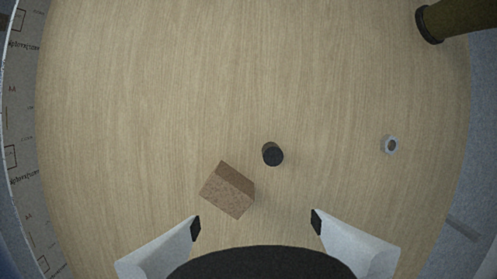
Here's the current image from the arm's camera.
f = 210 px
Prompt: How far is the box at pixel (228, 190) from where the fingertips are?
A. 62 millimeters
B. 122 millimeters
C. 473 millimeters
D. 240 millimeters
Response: B

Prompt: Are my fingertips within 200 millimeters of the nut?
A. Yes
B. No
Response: B

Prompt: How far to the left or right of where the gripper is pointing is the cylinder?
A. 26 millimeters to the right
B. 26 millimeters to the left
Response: A

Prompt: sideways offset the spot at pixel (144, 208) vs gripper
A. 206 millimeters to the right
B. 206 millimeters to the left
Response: B

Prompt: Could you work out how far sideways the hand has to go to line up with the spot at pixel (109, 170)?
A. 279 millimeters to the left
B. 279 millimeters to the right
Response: A

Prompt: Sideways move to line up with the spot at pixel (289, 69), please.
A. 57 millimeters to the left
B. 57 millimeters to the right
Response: B

